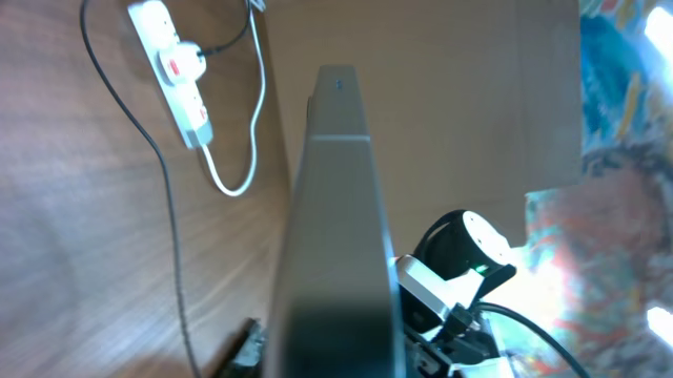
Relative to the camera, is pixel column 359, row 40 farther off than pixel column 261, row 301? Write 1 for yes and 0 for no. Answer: 1
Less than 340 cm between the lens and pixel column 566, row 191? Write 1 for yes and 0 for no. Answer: 1
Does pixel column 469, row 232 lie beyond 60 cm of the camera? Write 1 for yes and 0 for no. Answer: 0
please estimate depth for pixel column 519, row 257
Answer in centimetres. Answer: 237.2
